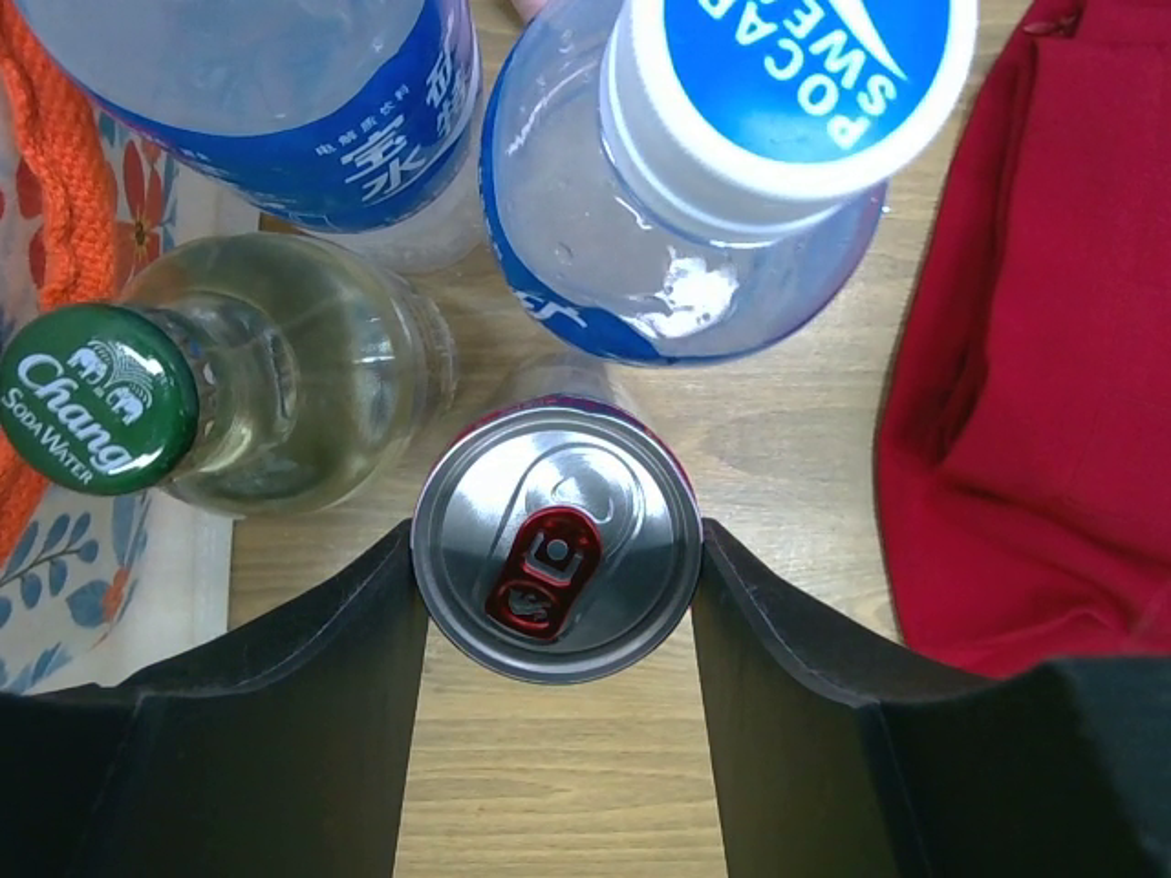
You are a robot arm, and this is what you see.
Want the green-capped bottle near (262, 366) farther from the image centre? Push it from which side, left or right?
Right
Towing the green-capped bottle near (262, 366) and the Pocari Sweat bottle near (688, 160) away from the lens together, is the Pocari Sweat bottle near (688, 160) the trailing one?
Yes
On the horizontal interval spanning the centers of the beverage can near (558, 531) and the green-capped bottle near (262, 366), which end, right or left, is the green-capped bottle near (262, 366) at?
Left
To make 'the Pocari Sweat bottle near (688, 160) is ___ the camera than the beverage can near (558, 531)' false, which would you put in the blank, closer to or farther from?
Farther from
